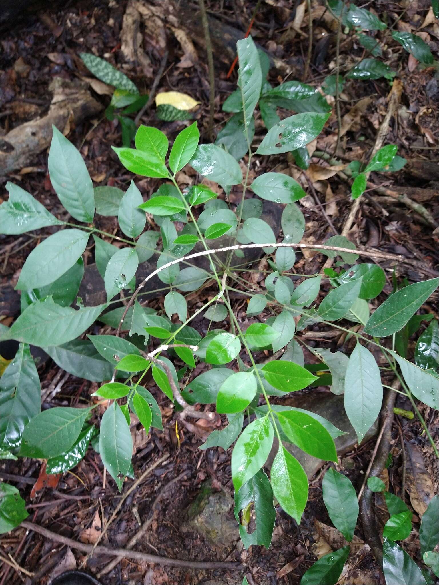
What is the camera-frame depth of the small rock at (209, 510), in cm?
67.8
